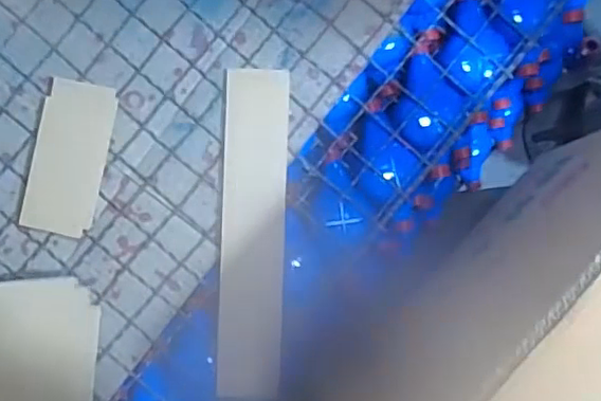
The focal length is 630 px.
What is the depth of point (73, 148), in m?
0.72
